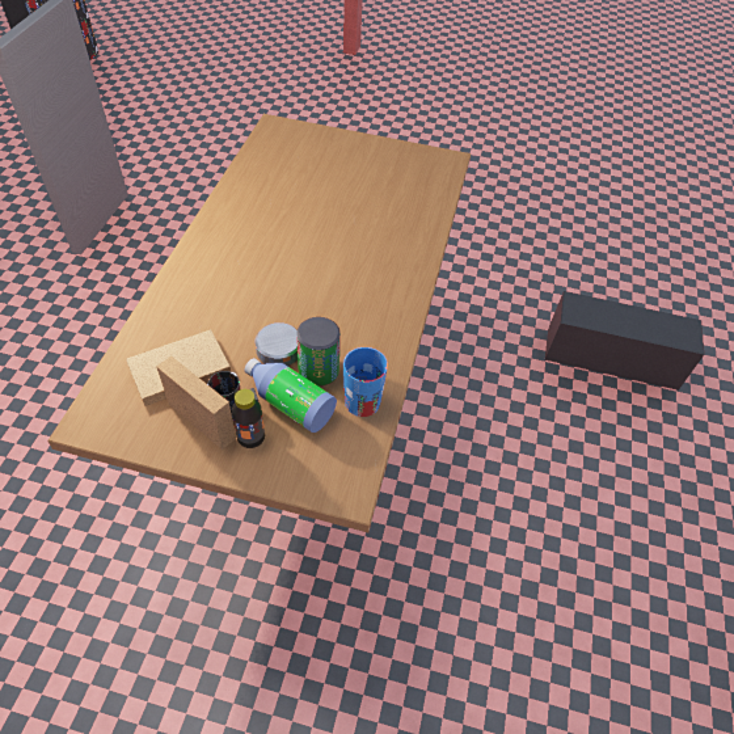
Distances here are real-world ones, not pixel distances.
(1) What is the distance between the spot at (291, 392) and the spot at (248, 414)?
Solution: 0.09 meters
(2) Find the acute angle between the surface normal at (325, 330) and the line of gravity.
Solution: 0°
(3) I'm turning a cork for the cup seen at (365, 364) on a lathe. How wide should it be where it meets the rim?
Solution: 0.07 meters
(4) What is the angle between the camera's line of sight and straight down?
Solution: 38°
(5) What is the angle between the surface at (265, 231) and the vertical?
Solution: 90°
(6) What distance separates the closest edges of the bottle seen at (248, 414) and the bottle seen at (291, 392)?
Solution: 0.03 meters
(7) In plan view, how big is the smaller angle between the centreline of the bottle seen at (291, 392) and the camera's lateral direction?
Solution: 37°
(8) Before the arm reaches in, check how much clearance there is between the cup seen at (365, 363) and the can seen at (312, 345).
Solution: 0.03 meters
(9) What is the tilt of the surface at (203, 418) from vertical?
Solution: 0°
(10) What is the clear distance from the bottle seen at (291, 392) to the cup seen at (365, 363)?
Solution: 0.02 meters
